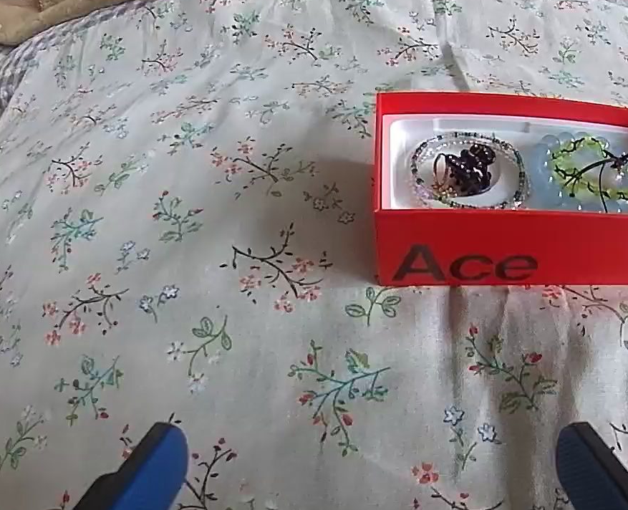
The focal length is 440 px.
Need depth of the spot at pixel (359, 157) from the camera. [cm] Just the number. 27.5
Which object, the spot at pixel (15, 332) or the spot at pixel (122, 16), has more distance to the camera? spot at pixel (122, 16)
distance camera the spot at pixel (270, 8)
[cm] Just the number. 42.2
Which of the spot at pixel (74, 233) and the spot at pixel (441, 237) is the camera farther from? spot at pixel (74, 233)
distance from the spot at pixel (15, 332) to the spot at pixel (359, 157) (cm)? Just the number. 24.6
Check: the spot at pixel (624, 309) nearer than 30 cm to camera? yes
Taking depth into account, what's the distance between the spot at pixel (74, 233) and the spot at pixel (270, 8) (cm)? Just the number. 31.0
